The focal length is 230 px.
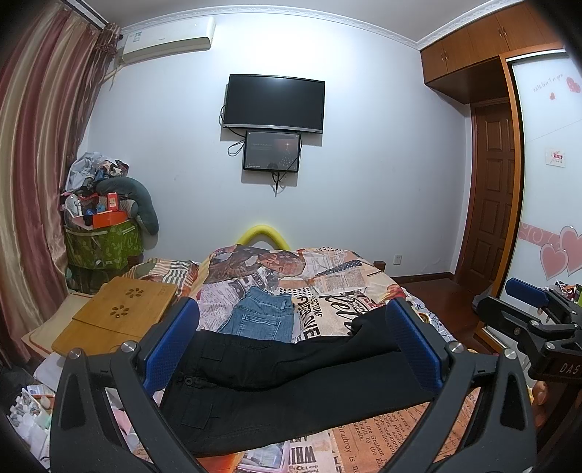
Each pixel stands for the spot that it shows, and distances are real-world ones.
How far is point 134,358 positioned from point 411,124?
7.357 feet

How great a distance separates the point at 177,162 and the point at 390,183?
1749 mm

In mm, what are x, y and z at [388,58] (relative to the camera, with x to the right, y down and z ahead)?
(896, -1650, 1458)

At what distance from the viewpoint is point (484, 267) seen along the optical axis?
5.332 ft

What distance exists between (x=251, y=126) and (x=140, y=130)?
0.93 metres

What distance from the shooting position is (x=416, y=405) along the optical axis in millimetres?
253

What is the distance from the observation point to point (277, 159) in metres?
1.54

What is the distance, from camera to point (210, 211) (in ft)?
5.35

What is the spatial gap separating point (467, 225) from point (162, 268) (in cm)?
272.5

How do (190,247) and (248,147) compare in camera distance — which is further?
(190,247)

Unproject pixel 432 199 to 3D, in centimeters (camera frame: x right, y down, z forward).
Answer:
(139.0, -36.6, 188.3)

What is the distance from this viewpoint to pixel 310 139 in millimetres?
1595

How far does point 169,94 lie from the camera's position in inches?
52.63

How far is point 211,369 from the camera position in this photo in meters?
0.39

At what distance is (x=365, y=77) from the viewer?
149.9cm

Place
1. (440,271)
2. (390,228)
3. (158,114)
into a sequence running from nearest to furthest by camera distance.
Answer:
(158,114), (390,228), (440,271)

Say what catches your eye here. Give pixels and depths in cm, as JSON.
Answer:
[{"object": "newspaper-print bedspread", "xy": [327, 288], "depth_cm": 85.2}, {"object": "bamboo lap desk", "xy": [115, 314], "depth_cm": 55.3}, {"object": "cluttered green bin", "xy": [102, 244], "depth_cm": 111.0}]
